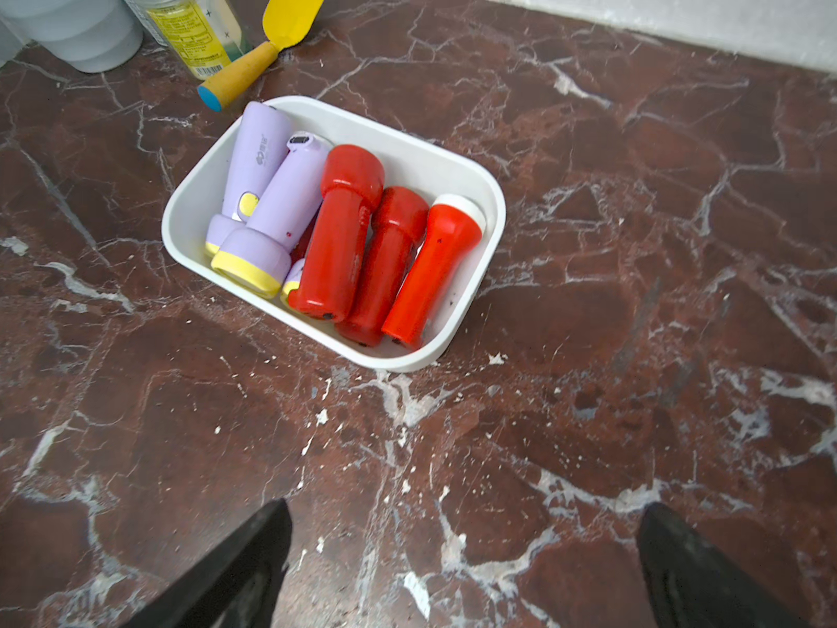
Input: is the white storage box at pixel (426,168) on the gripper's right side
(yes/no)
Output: No
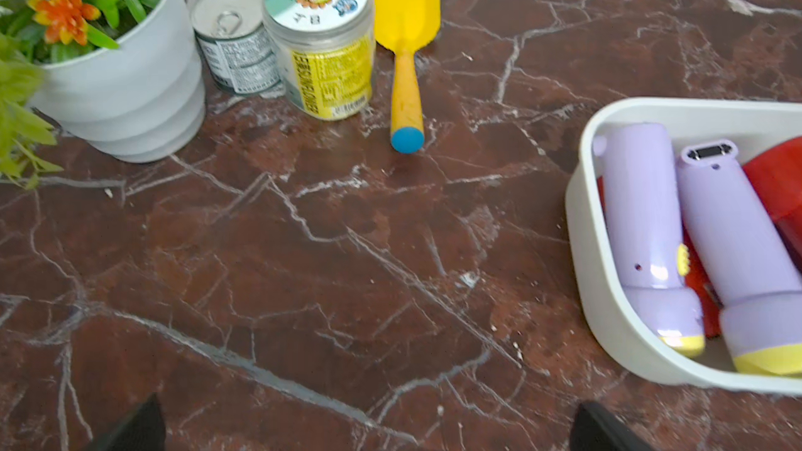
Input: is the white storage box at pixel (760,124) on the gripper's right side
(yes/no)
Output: Yes
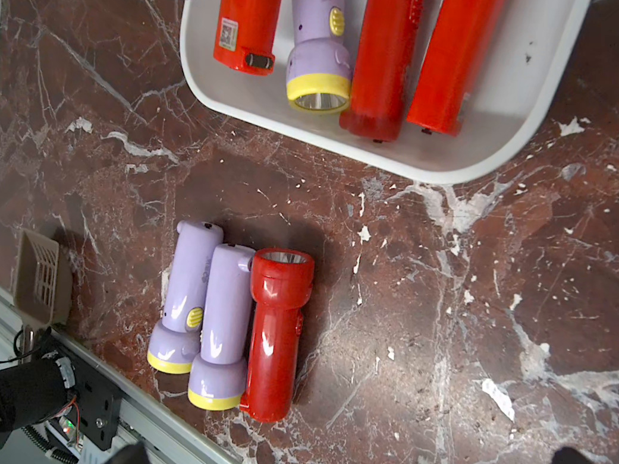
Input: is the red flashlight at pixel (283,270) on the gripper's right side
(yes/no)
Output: No
